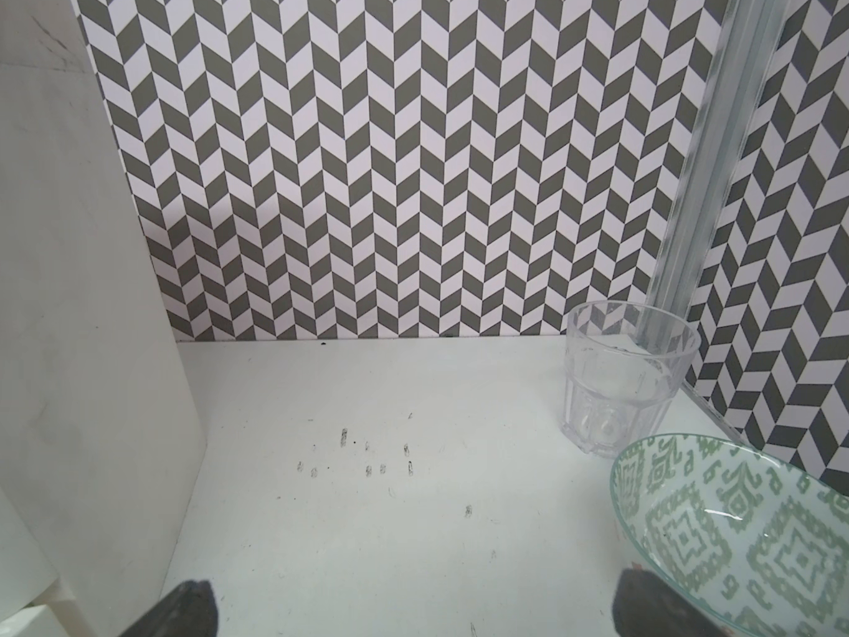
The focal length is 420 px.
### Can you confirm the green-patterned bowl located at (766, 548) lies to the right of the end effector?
Yes

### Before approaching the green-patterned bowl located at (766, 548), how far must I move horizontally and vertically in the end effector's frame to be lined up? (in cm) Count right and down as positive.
[20.1, 10.0]

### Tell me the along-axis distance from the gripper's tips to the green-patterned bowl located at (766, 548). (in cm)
9.3

